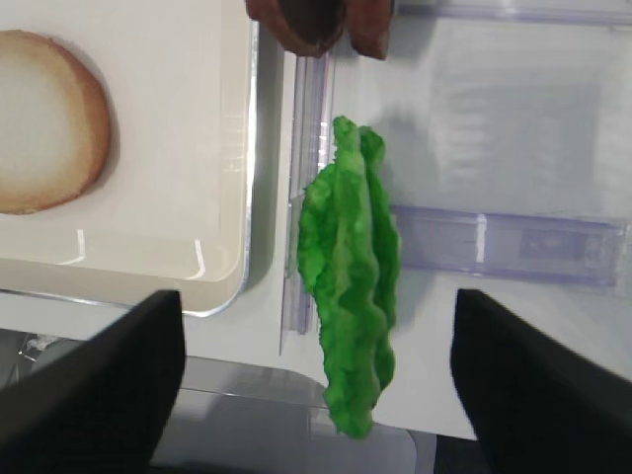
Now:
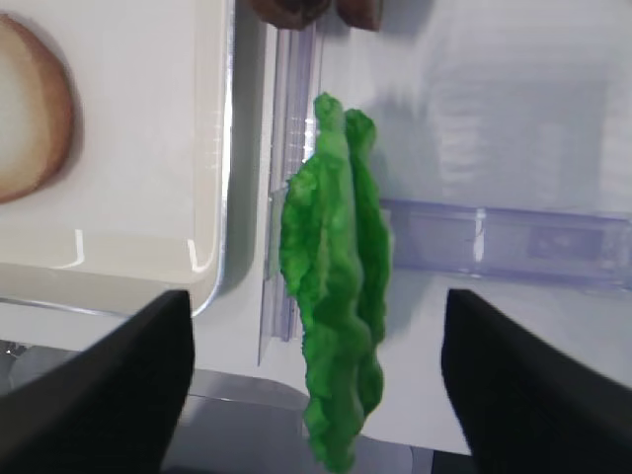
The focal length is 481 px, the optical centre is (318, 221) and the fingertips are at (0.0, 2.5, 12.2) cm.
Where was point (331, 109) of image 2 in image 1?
[349, 131]
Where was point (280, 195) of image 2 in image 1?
[298, 201]
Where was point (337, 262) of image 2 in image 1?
[358, 258]
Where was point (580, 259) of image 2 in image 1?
[566, 259]
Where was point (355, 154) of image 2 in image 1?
[369, 168]
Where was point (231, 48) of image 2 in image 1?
[255, 71]
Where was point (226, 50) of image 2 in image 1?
[250, 71]
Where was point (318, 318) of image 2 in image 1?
[342, 305]
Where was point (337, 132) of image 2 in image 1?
[355, 152]
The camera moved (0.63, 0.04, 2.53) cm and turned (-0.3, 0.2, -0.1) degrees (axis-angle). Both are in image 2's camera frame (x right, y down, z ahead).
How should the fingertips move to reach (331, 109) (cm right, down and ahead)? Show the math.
In image 1: (349, 131)
Lens distortion: small
With the camera's turn undone = (349, 131) rotated by (0.3, -0.2, 0.1) degrees = (348, 128)
Parallax in y = 128 - 109 = 19 px
Pixels from centre = 128 - 221 = -93 px
Depth = (focal length · move down - pixels from centre · move ahead) / parallax = (481 · 0.04 - (-93) · 2.53) / 19 = (19.24 - (-235.29)) / 19 = 254.53 / 19 = 13.4 cm
Right of the camera = (x - centre x) · depth / focal length = (331 - 318) · 13.4 / 481 = 0.4 cm
Down from the camera = (y - centre y) · depth / focal length = (109 - 221) · 13.4 / 481 = -3.1 cm
From the fingertips = (right, down, depth) - fingertips = (0.4, -3.1, 13.4) - (0.0, 2.5, 12.2) = (0.4, -5.6, 1.2) cm
Between the fingers? no
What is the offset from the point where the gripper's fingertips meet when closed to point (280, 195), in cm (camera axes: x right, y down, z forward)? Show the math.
In image 1: (298, 201)
Lens distortion: small
With the camera's turn undone = (298, 201) rotated by (0.3, -0.2, 0.1) degrees = (296, 198)
Parallax in x = 296 - 280 = 16 px
Pixels from centre = 296 - 318 = -22 px
Depth = (focal length · move right - pixels from centre · move ahead) / parallax = (481 · 0.63 - (-22) · 2.53) / 16 = (303.03 - (-55.66)) / 16 = 358.69 / 16 = 22.4 cm
Right of the camera = (x - centre x) · depth / focal length = (280 - 318) · 22.4 / 481 = -1.8 cm
Down from the camera = (y - centre y) · depth / focal length = (195 - 221) · 22.4 / 481 = -1.2 cm
From the fingertips = (right, down, depth) - fingertips = (-1.8, -1.2, 22.4) - (0.0, 2.5, 12.2) = (-1.8, -3.7, 10.2) cm
Between the fingers? no
